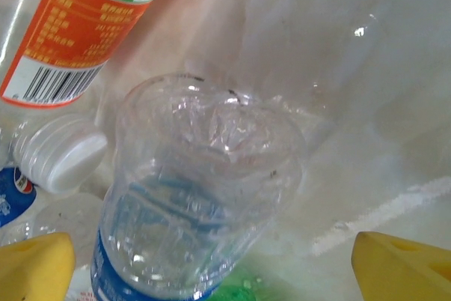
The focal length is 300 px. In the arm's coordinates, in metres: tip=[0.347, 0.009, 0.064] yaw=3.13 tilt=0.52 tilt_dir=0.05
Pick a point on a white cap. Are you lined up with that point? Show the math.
White cap: at (57, 156)
Going straight down, the gripper lands at: (261, 179)
Error right in the picture ~ -0.090 m
Error up in the picture ~ 0.001 m
Picture right, in the arm's axes = (cos(yaw), sin(yaw)) = (cos(3.13), sin(3.13)) = (-1.000, 0.012)
Picture up, in the arm's axes = (-sin(yaw), cos(yaw)) = (-0.012, -1.000)
Move = error right * picture right + error up * picture up = -0.090 * (-1.000, 0.012) + 0.001 * (-0.012, -1.000) = (0.090, -0.002) m
New position = tip + move = (0.347, 0.009) + (0.090, -0.002) = (0.437, 0.007) m
Length of the move = sqrt(0.090**2 + (-0.002)**2) = 0.090 m
Lined up (within 0.02 m)? 0.090 >= 0.02, so no
